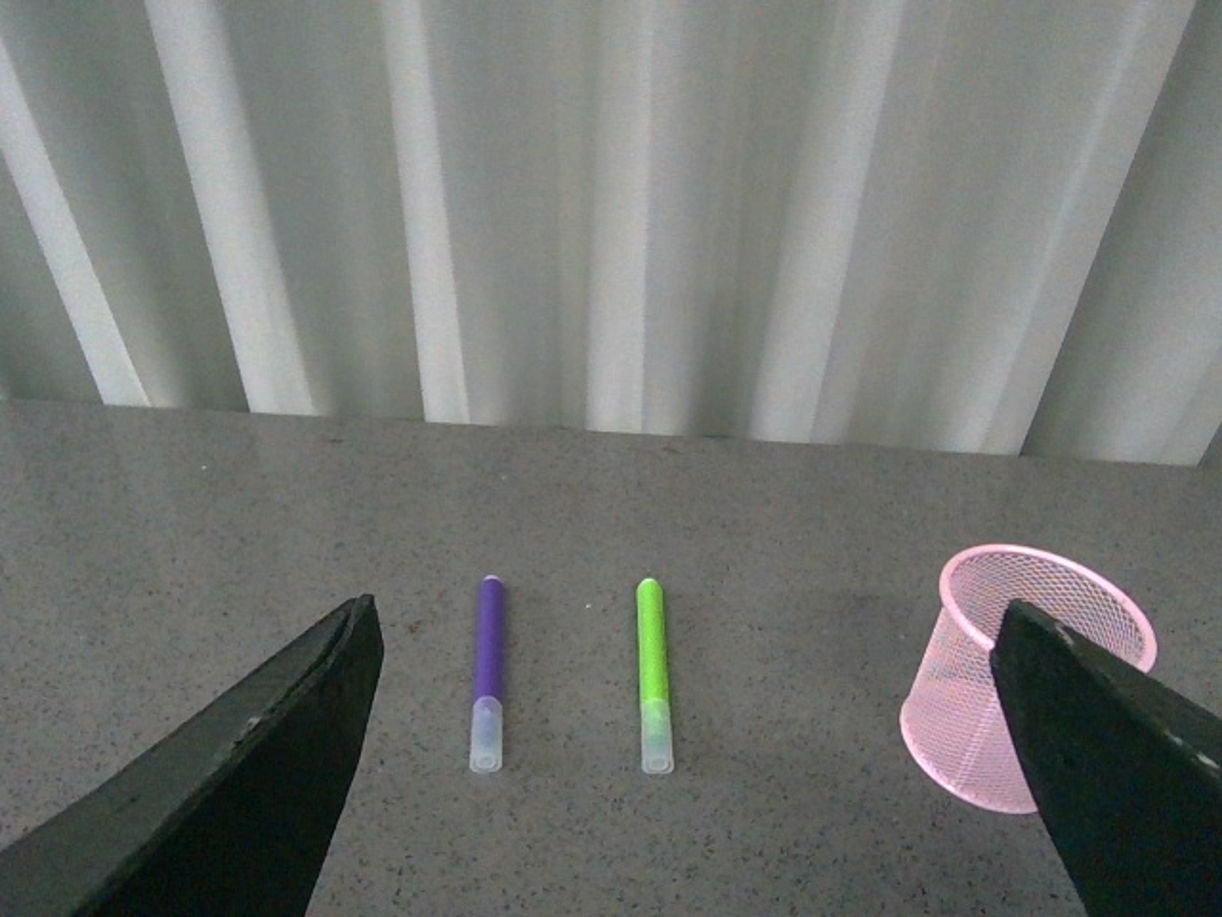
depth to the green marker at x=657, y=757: 378 millimeters.
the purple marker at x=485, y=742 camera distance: 378 millimeters.
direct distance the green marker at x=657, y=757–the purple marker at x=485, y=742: 86 millimeters.
